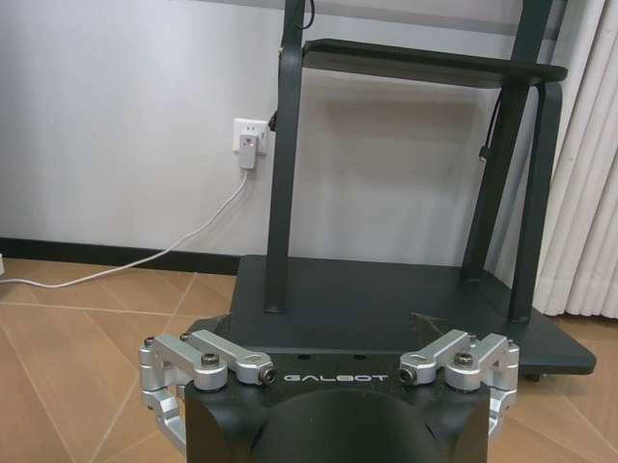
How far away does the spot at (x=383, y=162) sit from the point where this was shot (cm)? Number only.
100.6
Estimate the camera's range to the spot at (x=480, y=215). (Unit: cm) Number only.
94.5
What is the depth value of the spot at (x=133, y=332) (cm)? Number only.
78.7
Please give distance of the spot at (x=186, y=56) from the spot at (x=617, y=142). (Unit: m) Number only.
1.030
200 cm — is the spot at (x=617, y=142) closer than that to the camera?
Yes
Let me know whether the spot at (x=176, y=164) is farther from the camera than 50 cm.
Yes
